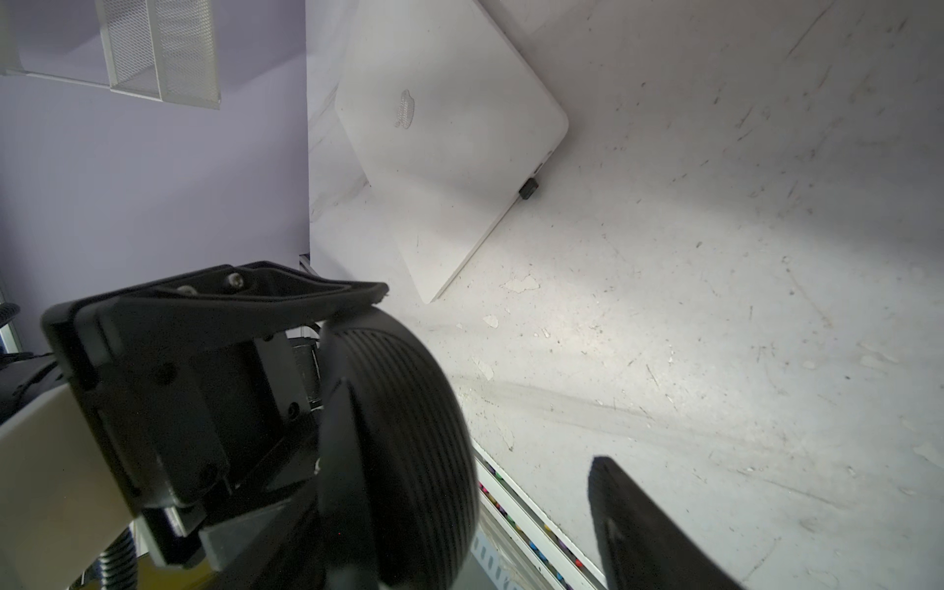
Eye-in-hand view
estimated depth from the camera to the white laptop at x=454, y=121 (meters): 0.283
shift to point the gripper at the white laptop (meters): 0.013 left and 0.080 up
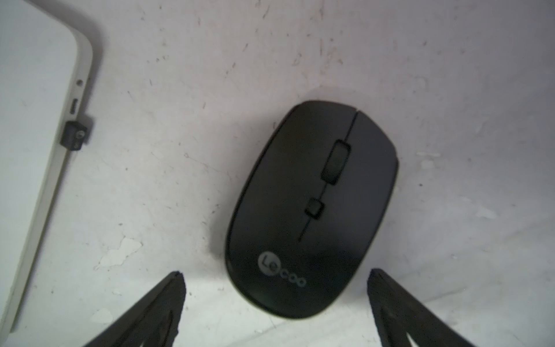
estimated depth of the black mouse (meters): 0.079
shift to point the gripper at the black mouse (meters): 0.014 right and 0.038 up
